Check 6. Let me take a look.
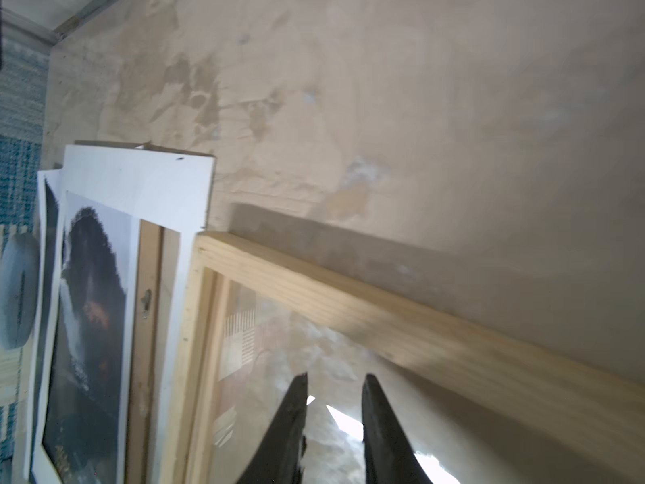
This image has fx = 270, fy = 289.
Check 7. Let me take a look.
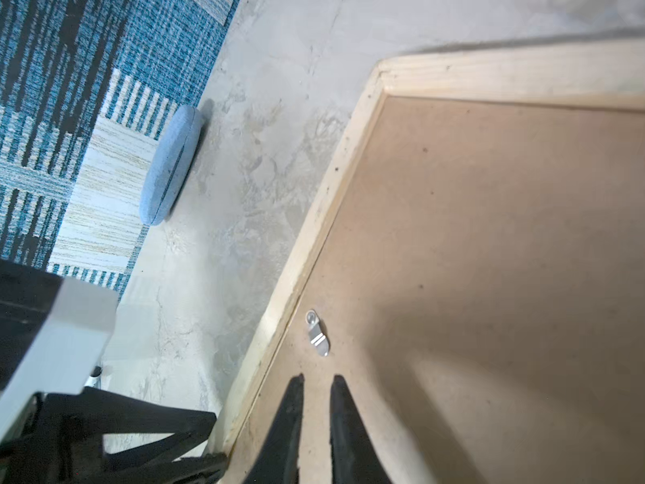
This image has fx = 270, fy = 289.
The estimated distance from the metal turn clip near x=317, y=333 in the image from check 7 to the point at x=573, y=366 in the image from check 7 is 9.5cm.
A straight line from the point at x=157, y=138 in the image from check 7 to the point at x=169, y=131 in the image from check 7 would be 15.7cm long.
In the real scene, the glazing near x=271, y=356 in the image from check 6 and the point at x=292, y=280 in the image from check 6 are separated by 5.2cm, point to point.
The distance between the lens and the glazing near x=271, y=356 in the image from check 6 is 14.3cm.
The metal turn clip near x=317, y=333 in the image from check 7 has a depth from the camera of 13.8cm.
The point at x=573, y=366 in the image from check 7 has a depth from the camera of 7.5cm.
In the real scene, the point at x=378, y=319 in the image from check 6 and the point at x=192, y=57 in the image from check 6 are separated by 21.2cm, point to point.
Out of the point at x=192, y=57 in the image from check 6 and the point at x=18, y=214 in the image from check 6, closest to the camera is the point at x=192, y=57 in the image from check 6.
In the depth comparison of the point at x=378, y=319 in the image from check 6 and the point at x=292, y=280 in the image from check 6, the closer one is the point at x=378, y=319 in the image from check 6.
